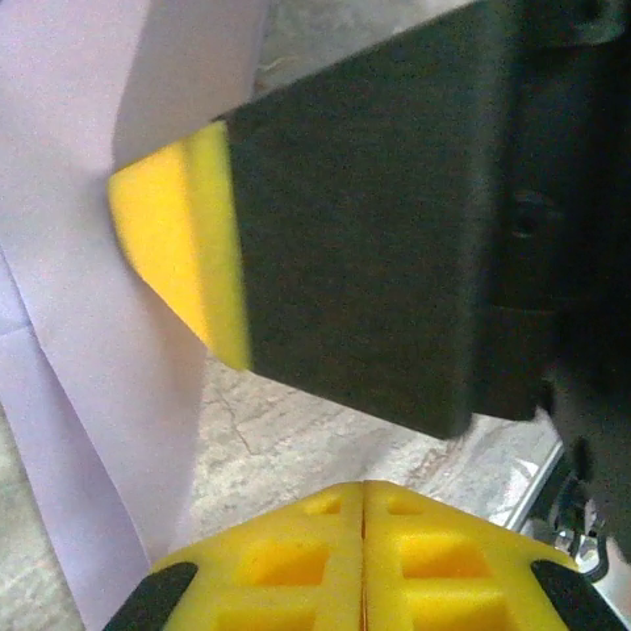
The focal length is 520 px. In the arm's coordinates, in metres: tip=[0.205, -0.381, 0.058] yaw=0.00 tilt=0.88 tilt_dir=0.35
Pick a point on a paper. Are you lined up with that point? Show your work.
Paper: pixel (62, 86)
Where the gripper would land if lowered straight down: (223, 443)
Error right in the picture ≈ -0.029 m
Error up in the picture ≈ 0.074 m
Picture right, in the arm's axes = (cos(yaw), sin(yaw)) = (cos(0.00), sin(0.00)) = (1.000, 0.000)
Picture up, in the arm's axes = (-sin(yaw), cos(yaw)) = (0.000, 1.000)
Move = error right × picture right + error up × picture up = -0.029 × (1.000, 0.000) + 0.074 × (0.000, 1.000) = (-0.029, 0.074) m
New position = tip + move = (0.205, -0.381) + (-0.029, 0.074) = (0.176, -0.307) m
Length of the move = √((-0.029)² + 0.074²) = 0.079 m
Lined up (within 0.02 m)? 0.079 ≥ 0.02, so no
